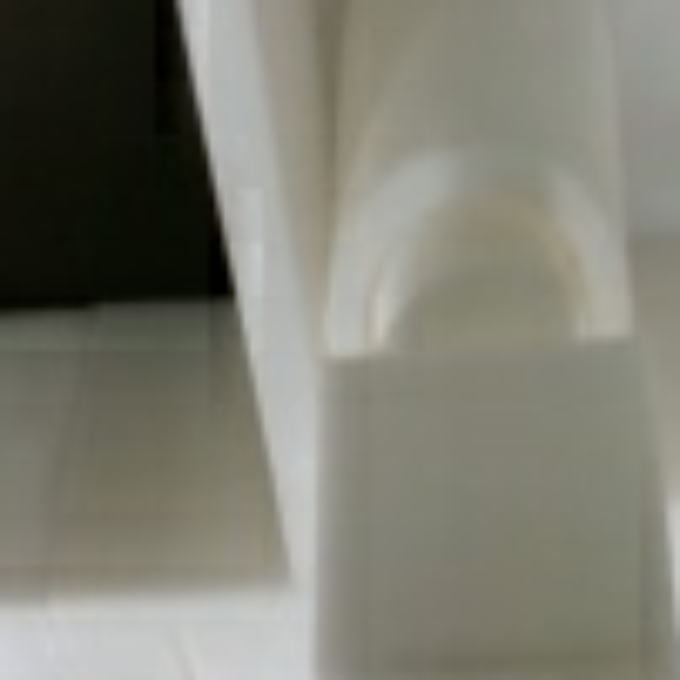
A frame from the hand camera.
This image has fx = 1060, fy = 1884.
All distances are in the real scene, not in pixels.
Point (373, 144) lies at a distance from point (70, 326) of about 6.9 cm.
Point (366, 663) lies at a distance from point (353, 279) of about 3.9 cm.
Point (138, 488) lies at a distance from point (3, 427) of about 2.2 cm.
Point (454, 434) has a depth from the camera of 8.2 cm.
